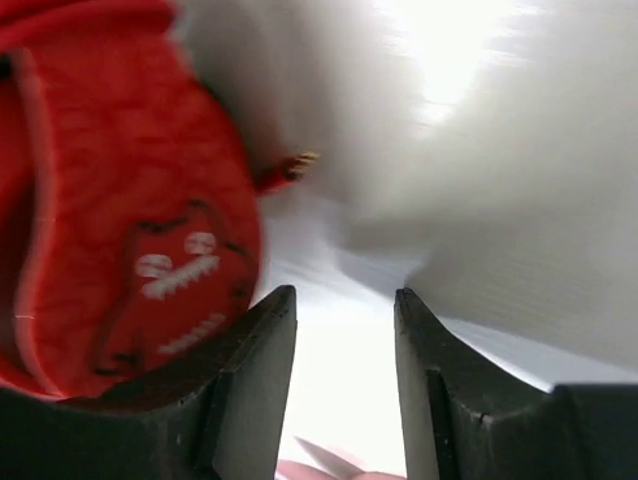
Which of the surface at 424,462 and the surface at 246,37 is the camera farther from? Return JSON. -> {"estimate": "surface at 246,37"}
Give me the direct distance from the surface at 424,462 to the surface at 606,17. Report lengths in inches. Return JSON. -> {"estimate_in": 3.0}
Roughly how far is the surface at 191,3 from the surface at 264,406 in the actual scene (inches)? Return JSON. -> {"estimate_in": 3.8}
Does the camera see the surface at 264,406 from a shorter distance than the surface at 191,3? Return JSON. -> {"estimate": true}
Does the surface at 14,258 or the surface at 606,17 sit farther from the camera? Return JSON. -> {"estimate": "surface at 14,258"}
